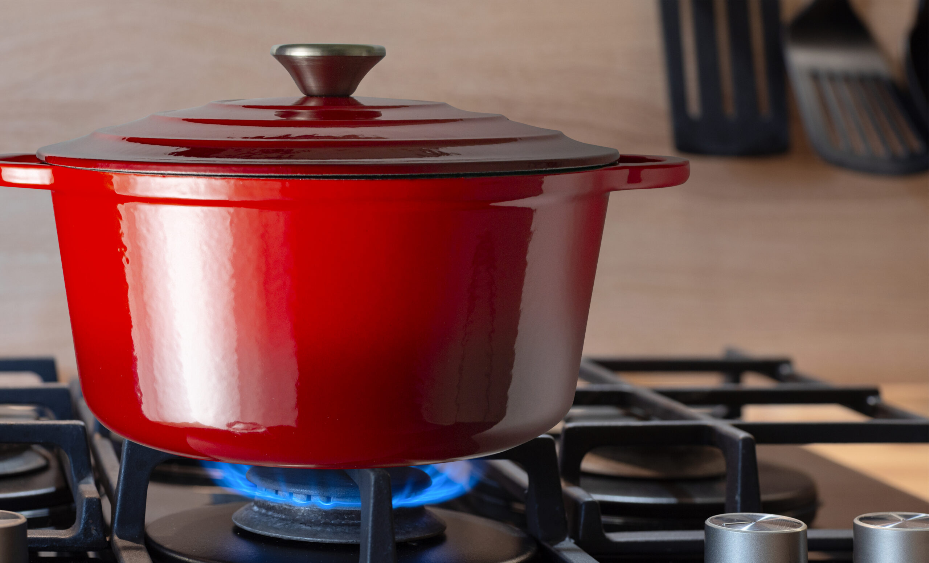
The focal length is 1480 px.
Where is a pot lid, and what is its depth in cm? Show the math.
Location: (326, 133)
Endpoints: (38, 151), (614, 151)
Apparent size = 614 - 38 = 576 px
Real size ≈ 24.4 cm
Distance from the camera = focal length * real size / apparent size = 1480 * 24.4 / 576 = 62.7 cm
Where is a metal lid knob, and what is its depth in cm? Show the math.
Location: (328, 65)
Endpoints: (278, 61), (383, 57)
Apparent size = sqrt((383 - 278)^2 + (61 - 57)^2) = 105 px
Real size ≈ 4.7 cm
Distance from the camera = focal length * real size / apparent size = 1480 * 4.7 / 105 = 66.2 cm
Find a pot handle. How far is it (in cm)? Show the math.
Location: (647, 172)
Endpoints: (606, 176), (689, 168)
Apparent size = sqrt((689 - 606)^2 + (176 - 168)^2) = 83 px
Real size ≈ 3.8 cm
Distance from the camera = focal length * real size / apparent size = 1480 * 3.8 / 83 = 67.8 cm
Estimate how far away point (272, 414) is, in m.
0.621
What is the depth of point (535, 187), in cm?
62.2
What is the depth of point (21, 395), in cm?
87.0
